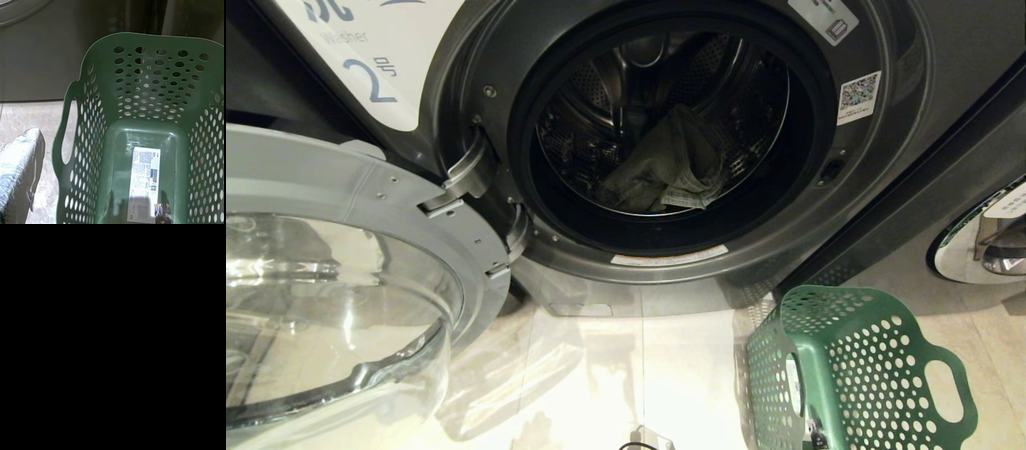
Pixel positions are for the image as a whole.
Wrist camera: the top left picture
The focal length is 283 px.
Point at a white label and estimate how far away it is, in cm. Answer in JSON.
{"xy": [143, 184], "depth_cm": 72.1}
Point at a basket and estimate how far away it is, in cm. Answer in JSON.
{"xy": [221, 118], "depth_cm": 53.1}
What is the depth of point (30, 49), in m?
0.572
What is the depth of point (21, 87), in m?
0.703
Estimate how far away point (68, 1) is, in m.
0.464
